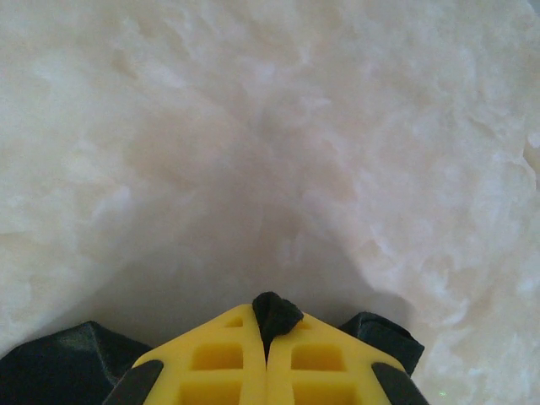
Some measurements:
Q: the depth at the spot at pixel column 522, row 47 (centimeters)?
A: 18.7
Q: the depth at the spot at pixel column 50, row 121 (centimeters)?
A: 12.6
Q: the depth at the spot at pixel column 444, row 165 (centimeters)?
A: 18.3
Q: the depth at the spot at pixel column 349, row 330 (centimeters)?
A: 16.8
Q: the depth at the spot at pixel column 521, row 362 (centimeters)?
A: 22.5
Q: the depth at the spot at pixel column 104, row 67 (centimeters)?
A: 12.9
